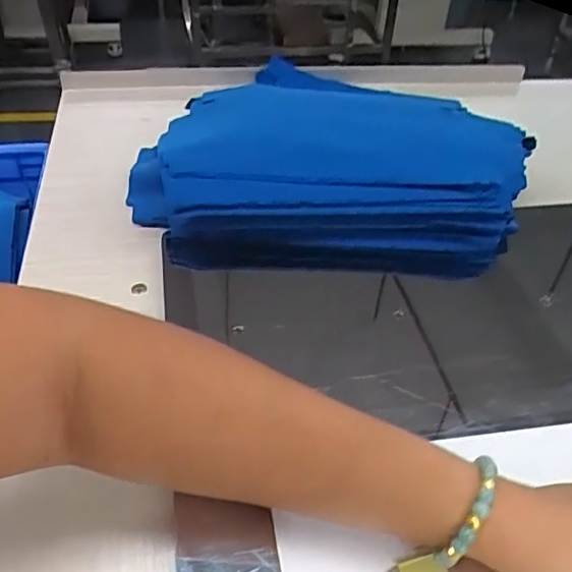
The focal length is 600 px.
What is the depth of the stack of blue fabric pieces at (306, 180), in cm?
54.0
